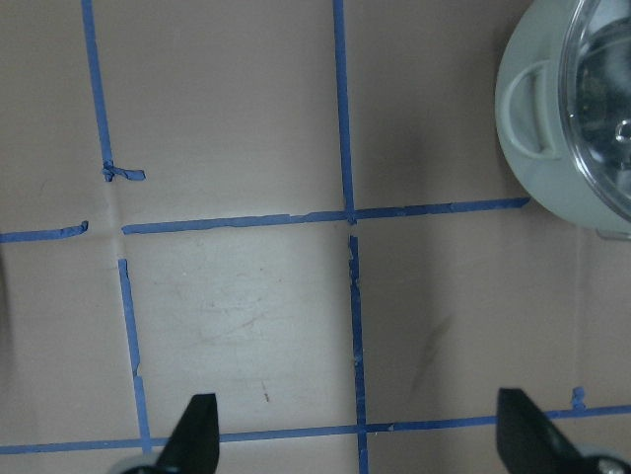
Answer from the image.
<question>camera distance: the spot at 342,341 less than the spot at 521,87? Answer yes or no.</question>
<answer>no</answer>
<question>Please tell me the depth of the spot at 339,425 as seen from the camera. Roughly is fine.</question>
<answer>Approximately 506 millimetres.</answer>
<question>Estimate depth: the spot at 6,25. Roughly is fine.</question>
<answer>Maybe 437 millimetres.</answer>
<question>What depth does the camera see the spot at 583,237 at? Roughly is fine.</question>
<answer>It's about 475 millimetres away.</answer>
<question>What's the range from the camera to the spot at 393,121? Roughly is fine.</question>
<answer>455 millimetres.</answer>
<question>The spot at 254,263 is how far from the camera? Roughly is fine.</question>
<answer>Close to 477 millimetres.</answer>
